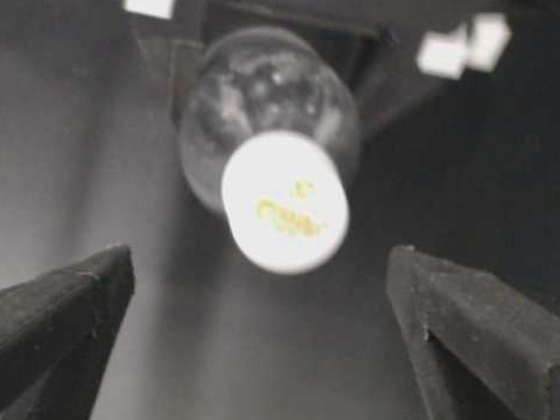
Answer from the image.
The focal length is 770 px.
The camera's distance to pixel 493,79 comes out to 390 mm.
Pixel 402,12 is at a depth of 190 mm.
Along the camera's viewing axis, pixel 173,273 is 417 mm out.
distance from pixel 402,12 to pixel 147,262 is roughly 258 mm
In this image, the depth of pixel 499,264 is roughly 421 mm.
The vector from pixel 175,331 to pixel 173,273 has a length of 35 mm.
Measured from the camera, pixel 267,314 is 426 mm away.
